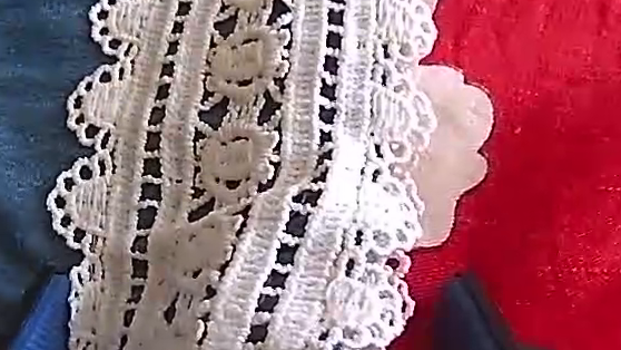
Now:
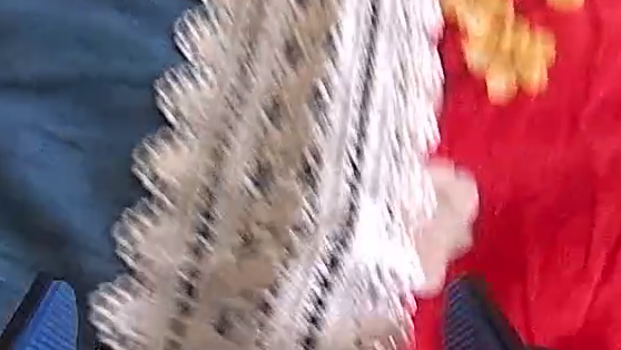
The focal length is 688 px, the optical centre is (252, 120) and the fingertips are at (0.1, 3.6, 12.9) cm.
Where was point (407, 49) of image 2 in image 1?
out of view
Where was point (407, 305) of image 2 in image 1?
[397, 267]
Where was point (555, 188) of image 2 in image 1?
[586, 95]
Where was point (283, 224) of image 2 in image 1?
[243, 178]
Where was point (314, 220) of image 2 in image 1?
[276, 169]
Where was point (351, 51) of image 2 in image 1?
out of view
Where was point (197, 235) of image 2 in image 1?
[144, 198]
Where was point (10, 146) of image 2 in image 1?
out of view
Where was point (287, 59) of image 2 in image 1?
out of view
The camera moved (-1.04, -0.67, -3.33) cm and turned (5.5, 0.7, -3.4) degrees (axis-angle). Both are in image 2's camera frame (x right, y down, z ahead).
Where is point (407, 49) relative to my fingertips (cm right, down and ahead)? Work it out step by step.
In image 1: out of view, so can't triangulate
Depth ≈ 17.7 cm
Right of the camera = (x − centre x) × depth ÷ focal length = (407 − 252) × 17.7 ÷ 688 = 4.0 cm
Down from the camera = (y − centre y) × depth ÷ focal length = (49 − 120) × 17.7 ÷ 688 = -1.8 cm
From the fingertips = (right, down, depth) − fingertips = (4.0, -1.8, 17.7) − (0.1, 3.6, 12.9) = (3.9, -5.4, 4.8) cm
Between the fingers? no
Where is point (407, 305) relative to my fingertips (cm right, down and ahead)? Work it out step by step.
In image 1: (397, 267)
Lens distortion: too large to triangulate
Depth ≈ 13.8 cm
Right of the camera ≈ 3.3 cm
Down from the camera ≈ 3.9 cm
From the fingertips = (right, down, depth) − fingertips = (3.3, 3.9, 13.8) − (0.1, 3.6, 12.9) = (3.2, 0.3, 0.9) cm
Between the fingers? maybe
